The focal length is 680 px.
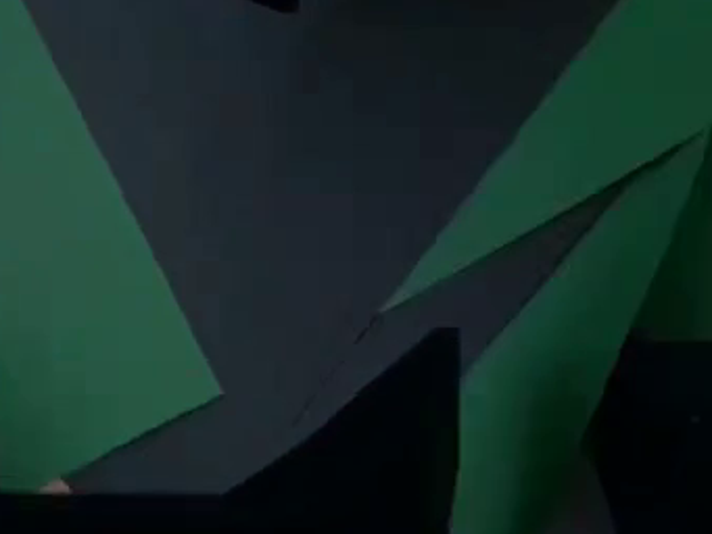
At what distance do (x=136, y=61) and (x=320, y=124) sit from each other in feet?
0.290

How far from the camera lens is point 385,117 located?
0.150m

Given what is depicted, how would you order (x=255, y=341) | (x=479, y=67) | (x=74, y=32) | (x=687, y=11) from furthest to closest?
(x=74, y=32) → (x=255, y=341) → (x=479, y=67) → (x=687, y=11)

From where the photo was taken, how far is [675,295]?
0.109 m

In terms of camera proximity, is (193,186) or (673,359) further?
(193,186)

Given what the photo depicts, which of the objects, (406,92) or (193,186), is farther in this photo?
(193,186)

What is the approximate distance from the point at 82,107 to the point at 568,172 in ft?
0.598

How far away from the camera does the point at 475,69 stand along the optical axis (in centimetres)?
13.5

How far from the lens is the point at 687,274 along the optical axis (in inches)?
4.24

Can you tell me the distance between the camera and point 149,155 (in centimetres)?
21.5

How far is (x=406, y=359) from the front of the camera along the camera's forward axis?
0.089 m

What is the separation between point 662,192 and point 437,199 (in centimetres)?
4.8

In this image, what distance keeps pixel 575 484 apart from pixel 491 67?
0.269 feet

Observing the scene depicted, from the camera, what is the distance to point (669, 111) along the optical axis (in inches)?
4.23

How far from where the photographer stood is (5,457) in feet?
0.869

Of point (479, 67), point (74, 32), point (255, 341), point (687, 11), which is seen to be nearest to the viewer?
point (687, 11)

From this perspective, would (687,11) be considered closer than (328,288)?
Yes

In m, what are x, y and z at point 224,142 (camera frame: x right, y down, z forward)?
(-0.035, -0.034, 0.190)

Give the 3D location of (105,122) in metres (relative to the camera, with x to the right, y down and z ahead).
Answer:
(-0.081, -0.048, 0.233)

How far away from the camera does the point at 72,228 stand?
0.797ft

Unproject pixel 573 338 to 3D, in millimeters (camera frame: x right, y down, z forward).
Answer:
(40, 13, 122)

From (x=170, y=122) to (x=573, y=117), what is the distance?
130 millimetres

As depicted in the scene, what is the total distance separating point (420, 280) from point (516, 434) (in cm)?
3.8
